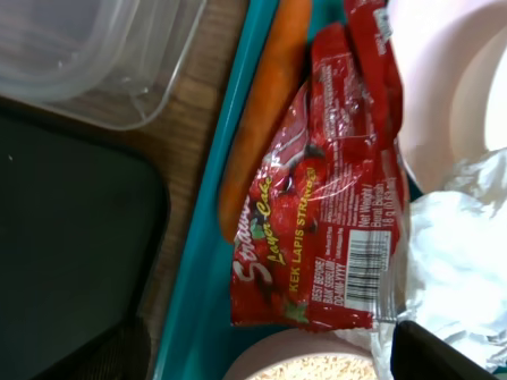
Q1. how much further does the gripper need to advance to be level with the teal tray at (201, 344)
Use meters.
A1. 0.076 m

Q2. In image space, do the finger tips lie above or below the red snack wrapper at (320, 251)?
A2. below

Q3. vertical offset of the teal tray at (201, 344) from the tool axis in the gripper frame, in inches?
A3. down by 3.3 in

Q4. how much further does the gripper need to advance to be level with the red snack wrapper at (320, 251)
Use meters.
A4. 0.059 m

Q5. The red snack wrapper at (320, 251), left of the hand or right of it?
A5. right

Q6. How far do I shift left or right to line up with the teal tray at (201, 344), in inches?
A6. left by 1.5 in

